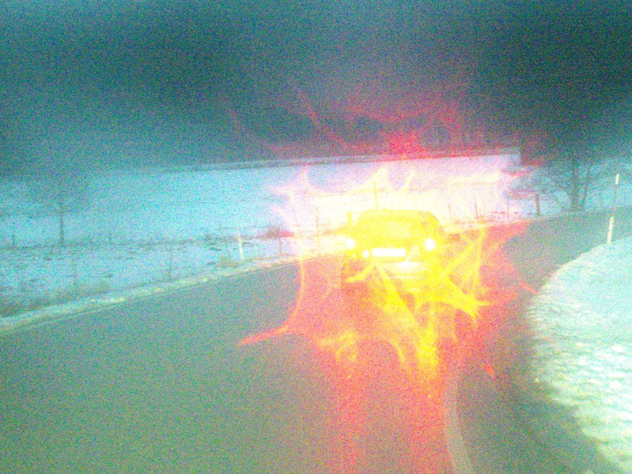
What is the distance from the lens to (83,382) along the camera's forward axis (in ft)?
42.4

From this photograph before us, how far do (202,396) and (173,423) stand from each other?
1.34m

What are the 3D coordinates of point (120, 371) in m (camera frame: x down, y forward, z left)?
(1.27, 13.92, 1.86)

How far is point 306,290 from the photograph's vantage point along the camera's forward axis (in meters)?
22.8

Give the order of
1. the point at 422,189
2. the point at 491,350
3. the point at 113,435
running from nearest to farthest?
1. the point at 113,435
2. the point at 491,350
3. the point at 422,189

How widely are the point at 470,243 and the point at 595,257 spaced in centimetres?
1641

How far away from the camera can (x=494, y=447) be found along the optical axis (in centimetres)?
981

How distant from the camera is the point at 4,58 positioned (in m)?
23.0

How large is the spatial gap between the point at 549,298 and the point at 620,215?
828 inches

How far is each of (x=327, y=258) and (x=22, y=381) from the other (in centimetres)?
1042

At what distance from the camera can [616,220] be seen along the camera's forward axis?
4537 centimetres

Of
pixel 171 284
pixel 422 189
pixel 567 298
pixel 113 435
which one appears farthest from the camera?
pixel 171 284

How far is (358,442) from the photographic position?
9963 mm

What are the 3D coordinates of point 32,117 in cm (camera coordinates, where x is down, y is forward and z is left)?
(-193, 2368, 459)

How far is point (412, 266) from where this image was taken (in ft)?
74.2

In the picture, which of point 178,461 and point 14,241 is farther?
point 14,241

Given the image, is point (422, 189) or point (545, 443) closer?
point (545, 443)

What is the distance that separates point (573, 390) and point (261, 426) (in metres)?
3.53

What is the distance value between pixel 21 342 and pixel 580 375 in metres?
6.30

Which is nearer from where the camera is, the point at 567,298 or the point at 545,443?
the point at 545,443

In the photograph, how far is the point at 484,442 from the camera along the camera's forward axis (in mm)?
9912

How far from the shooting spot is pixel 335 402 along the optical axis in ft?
38.6

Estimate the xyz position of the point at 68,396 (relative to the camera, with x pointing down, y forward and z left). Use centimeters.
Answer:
(131, 1207, 205)
